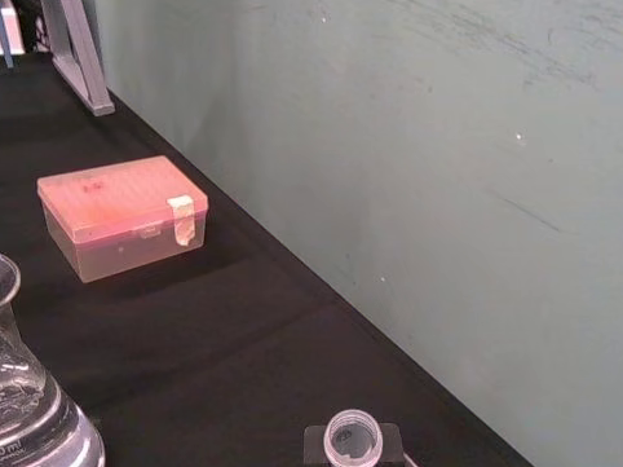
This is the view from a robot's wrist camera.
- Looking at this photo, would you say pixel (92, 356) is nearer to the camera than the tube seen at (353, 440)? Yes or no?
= No.
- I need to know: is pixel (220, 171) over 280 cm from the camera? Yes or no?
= No.
